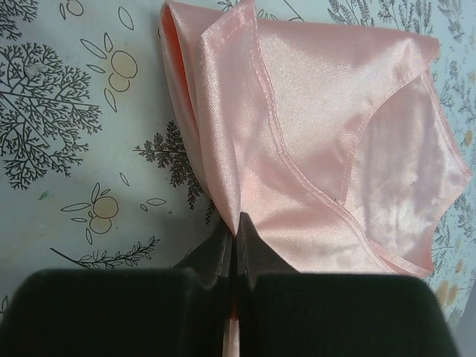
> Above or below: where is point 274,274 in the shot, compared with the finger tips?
Point 274,274 appears below the finger tips in the shot.
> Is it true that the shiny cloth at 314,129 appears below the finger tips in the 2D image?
No.
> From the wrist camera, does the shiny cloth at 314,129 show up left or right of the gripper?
Right, that's it.
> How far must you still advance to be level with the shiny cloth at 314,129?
0.064 meters.
